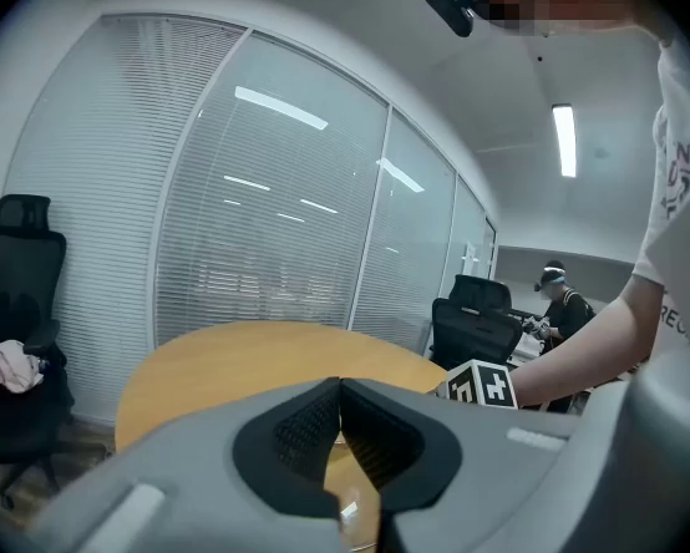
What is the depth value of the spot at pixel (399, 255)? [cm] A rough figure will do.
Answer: Somewhere near 140 centimetres.
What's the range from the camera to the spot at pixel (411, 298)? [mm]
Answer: Approximately 1577 millimetres.
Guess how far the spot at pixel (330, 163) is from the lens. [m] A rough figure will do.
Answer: Its depth is about 1.00 metres.
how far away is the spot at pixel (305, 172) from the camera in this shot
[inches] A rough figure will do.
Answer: Looks like 37 inches.
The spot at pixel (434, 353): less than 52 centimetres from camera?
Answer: No.
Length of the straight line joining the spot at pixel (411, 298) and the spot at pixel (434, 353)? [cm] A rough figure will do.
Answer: Approximately 57 centimetres.
